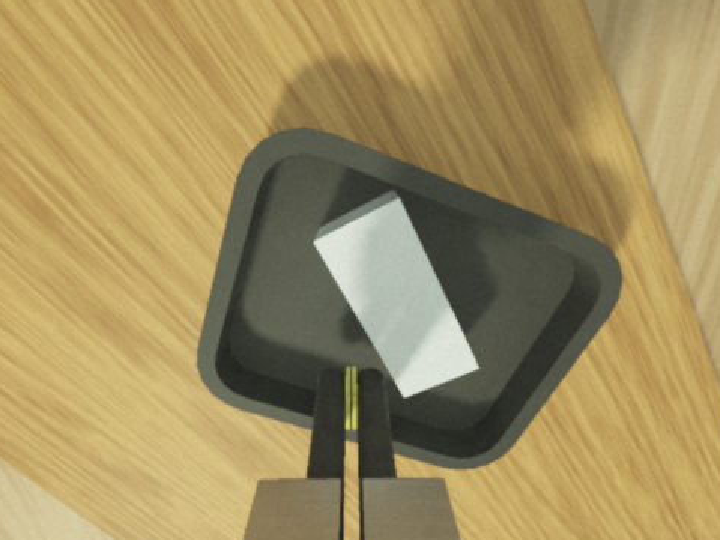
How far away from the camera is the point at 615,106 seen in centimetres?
11.5

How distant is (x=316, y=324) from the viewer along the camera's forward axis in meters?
0.142

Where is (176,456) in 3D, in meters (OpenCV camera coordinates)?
(-0.097, 0.098, 0.173)

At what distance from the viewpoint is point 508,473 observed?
178 millimetres

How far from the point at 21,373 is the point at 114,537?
4.77 inches

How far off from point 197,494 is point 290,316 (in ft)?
0.424

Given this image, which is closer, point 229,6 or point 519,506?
point 229,6

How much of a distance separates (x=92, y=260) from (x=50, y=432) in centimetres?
10.5

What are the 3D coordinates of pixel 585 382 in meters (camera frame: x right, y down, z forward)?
(0.104, 0.052, 0.157)

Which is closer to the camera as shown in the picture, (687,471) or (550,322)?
(550,322)

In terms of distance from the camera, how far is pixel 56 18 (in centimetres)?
10.5

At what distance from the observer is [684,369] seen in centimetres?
15.4

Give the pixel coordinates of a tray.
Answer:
(475, 262)

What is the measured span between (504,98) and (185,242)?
12.8cm

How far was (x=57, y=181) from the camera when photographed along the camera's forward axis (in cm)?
12.3

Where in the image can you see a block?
(396, 294)

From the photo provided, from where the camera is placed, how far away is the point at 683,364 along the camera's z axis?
0.503ft

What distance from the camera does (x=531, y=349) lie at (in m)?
0.145

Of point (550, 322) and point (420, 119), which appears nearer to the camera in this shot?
point (420, 119)
